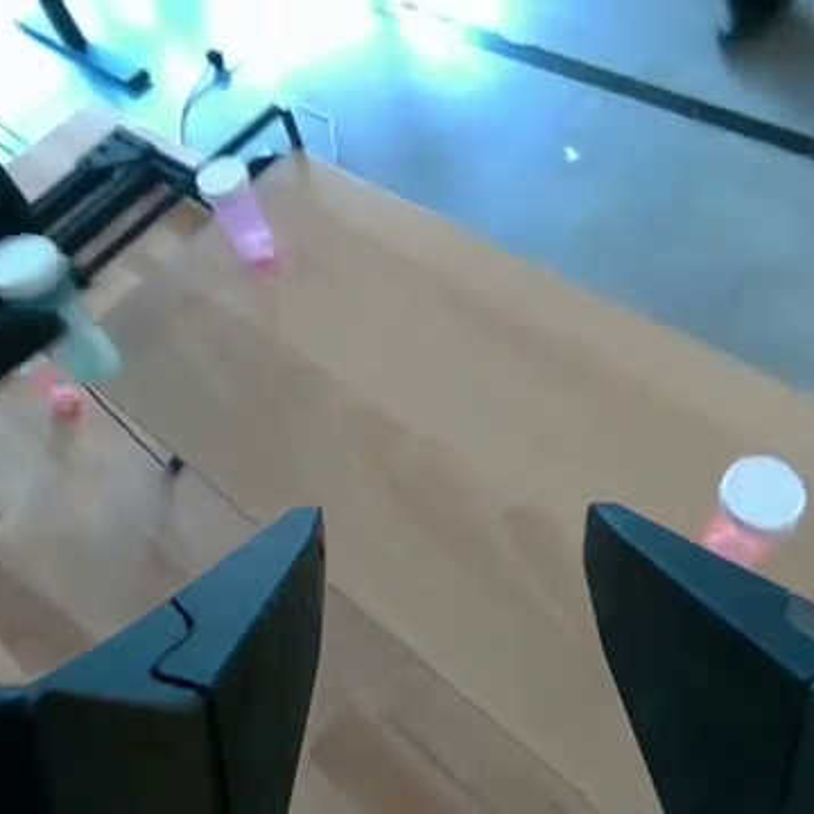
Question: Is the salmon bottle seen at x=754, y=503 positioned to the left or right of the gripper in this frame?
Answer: Right, that's it.

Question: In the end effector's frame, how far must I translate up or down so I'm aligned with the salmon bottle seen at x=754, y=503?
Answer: Shift 6.1 centimetres down.

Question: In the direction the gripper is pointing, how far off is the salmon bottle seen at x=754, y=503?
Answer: Around 12.3 centimetres to go.

